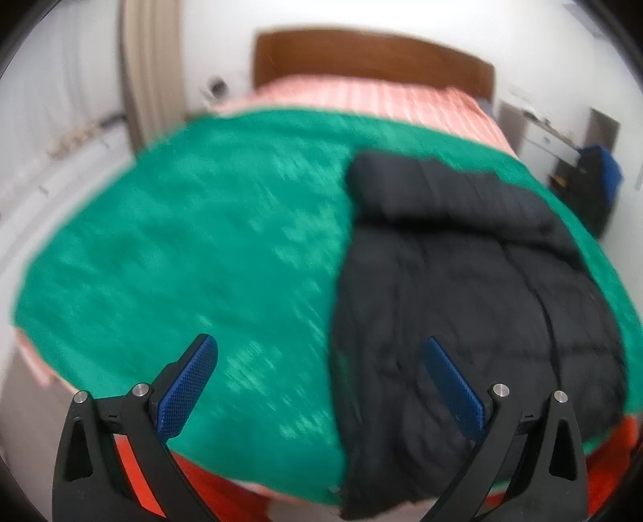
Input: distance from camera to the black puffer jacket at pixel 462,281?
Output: I'd estimate 231 millimetres.
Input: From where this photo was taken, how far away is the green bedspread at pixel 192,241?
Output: About 295 millimetres from the camera.
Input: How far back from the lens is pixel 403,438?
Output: Its depth is about 135 millimetres.
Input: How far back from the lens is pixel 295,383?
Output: The camera is 186 millimetres from pixel 295,383.
